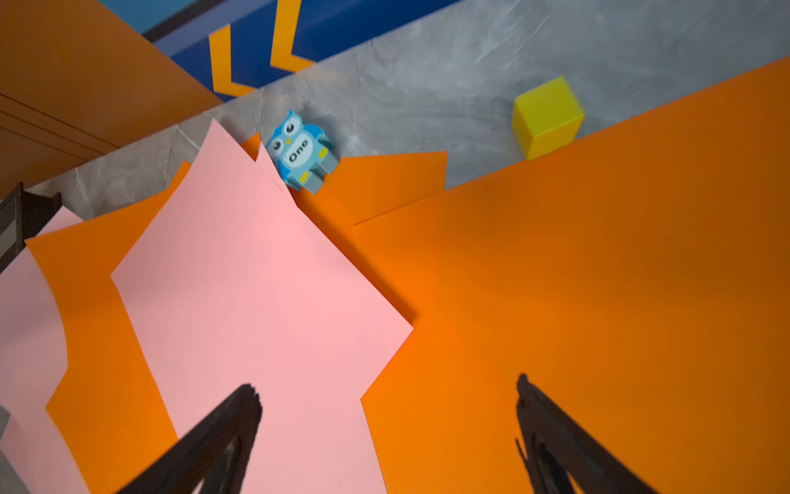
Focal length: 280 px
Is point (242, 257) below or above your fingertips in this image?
Above
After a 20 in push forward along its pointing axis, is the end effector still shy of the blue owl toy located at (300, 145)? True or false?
False
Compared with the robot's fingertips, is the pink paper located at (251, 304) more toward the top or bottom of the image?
Top
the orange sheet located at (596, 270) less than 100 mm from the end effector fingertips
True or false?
False
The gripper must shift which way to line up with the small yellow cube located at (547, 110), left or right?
right
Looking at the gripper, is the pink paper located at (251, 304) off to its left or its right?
left
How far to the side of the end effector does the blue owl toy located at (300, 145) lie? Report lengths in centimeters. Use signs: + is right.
-8.0
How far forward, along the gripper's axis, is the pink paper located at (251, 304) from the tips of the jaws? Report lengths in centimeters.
13.7
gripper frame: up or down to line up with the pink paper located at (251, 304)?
down
